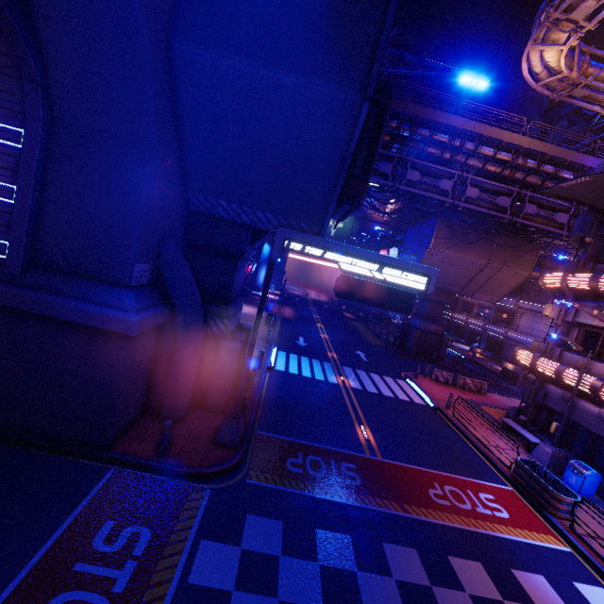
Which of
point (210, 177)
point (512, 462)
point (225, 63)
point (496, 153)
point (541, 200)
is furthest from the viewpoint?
point (541, 200)

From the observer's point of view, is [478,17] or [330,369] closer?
[330,369]

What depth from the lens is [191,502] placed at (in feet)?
25.2

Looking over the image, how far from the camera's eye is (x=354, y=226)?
5897 cm

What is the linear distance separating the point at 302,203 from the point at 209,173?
10.2 feet

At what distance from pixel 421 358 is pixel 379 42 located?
2909cm

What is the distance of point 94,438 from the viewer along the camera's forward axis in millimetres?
8297

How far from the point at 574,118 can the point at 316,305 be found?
5683 centimetres

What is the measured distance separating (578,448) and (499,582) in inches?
434

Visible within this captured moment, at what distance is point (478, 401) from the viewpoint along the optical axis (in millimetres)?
21750

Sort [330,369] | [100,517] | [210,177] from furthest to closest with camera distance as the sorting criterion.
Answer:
[330,369], [210,177], [100,517]

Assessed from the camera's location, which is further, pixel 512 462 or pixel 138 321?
pixel 512 462

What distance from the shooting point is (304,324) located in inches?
1352

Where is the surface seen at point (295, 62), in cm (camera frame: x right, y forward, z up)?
(-15, 732, 580)

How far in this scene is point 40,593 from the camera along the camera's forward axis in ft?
16.9

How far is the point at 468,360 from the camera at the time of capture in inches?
1505

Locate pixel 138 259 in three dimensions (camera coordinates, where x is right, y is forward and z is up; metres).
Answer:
(-4.53, 8.35, 1.19)

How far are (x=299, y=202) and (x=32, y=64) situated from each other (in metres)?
7.10

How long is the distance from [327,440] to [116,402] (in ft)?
25.4

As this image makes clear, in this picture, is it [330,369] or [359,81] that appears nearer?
[359,81]

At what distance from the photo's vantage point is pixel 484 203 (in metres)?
24.6

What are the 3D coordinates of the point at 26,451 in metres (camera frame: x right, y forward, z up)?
(-7.21, 7.91, -3.92)

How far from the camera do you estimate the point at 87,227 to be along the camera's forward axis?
7973 millimetres
